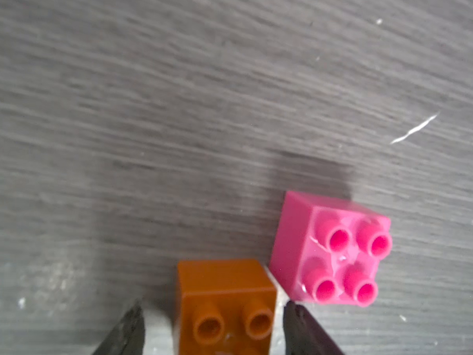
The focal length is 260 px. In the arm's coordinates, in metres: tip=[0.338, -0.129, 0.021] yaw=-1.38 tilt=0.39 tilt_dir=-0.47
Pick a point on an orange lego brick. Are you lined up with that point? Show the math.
Orange lego brick: pixel (226, 293)
Spot straight below the gripper: (211, 321)
Gap right in the picture ≈ 0.001 m
Gap up in the picture ≈ 0.018 m
Picture right, in the arm's axes = (cos(yaw), sin(yaw)) = (cos(-1.38), sin(-1.38)) = (0.190, -0.982)
Picture up, in the arm's axes = (-sin(yaw), cos(yaw)) = (0.982, 0.190)
Move = gap right * picture right + gap up * picture up = 0.001 * (0.190, -0.982) + 0.018 * (0.982, 0.190) = (0.018, 0.002) m
New position = tip + move = (0.338, -0.129) + (0.018, 0.002) = (0.356, -0.127) m
Length of the move = sqrt(0.018^2 + 0.002^2) = 0.018 m
Lined up (within 0.02 m)? 0.018 < 0.02, so yes
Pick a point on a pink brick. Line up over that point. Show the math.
Pink brick: pixel (334, 241)
Spot straight below the gripper: (211, 321)
Gap right in the picture ≈ 0.038 m
Gap up in the picture ≈ 0.030 m
Picture right, in the arm's axes = (cos(yaw), sin(yaw)) = (cos(-1.38), sin(-1.38)) = (0.190, -0.982)
Picture up, in the arm's axes = (-sin(yaw), cos(yaw)) = (0.982, 0.190)
Move = gap right * picture right + gap up * picture up = 0.038 * (0.190, -0.982) + 0.030 * (0.982, 0.190) = (0.037, -0.032) m
New position = tip + move = (0.338, -0.129) + (0.037, -0.032) = (0.375, -0.161) m
Length of the move = sqrt(0.037^2 + (-0.032)^2) = 0.049 m
Lined up to begin with (within 0.02 m)? 0.049 >= 0.02, so no
